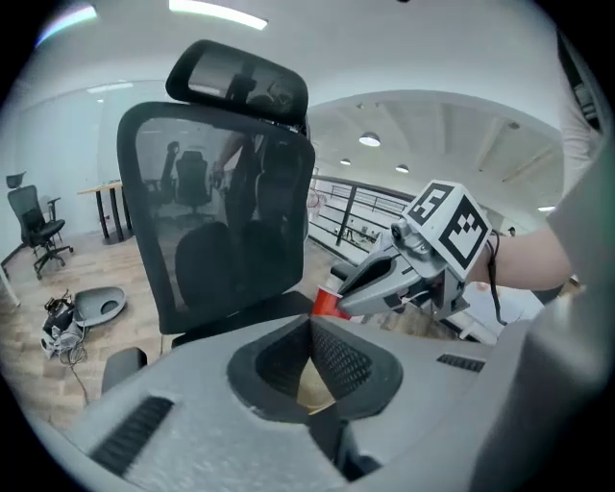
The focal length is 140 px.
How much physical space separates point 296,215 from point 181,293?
37.8cm

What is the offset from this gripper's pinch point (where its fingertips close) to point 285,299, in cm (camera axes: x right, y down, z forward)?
(-9.1, 16.1, 42.8)

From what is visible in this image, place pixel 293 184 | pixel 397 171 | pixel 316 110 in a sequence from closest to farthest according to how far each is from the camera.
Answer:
pixel 293 184 → pixel 316 110 → pixel 397 171

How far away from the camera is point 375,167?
5992 millimetres

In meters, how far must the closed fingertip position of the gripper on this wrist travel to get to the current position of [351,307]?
0.067

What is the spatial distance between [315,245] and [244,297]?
177.7 centimetres

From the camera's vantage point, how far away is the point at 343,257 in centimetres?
184.4

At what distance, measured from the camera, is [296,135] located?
0.380 m

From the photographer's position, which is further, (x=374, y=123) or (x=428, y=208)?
(x=374, y=123)

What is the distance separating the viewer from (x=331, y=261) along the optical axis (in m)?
1.801

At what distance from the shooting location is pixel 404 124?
3.201 meters

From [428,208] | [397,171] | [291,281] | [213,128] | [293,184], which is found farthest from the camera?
[397,171]

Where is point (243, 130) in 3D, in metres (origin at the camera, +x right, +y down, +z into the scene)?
(-0.156, -0.280, 0.284)

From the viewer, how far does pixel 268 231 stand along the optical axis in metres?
0.400

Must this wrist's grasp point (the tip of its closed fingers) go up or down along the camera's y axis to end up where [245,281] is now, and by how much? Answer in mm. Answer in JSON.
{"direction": "down", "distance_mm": 51}

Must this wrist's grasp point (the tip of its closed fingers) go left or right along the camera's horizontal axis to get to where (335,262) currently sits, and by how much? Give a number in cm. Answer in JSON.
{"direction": "right", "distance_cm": 35.4}

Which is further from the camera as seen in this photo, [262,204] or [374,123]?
[374,123]

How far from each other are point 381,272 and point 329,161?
6.918 m

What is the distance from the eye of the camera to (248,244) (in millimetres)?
367

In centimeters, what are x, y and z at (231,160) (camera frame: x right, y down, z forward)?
(-17.8, -19.5, 28.8)

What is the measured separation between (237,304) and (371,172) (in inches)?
299.95

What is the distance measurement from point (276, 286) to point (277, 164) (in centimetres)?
37.6

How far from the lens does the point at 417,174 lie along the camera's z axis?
4.859 meters

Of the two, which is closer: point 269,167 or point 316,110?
point 269,167

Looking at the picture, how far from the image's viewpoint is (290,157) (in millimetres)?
389

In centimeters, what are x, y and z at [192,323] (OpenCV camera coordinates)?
(-29.4, 20.4, 28.7)

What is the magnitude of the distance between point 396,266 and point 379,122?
5659 millimetres
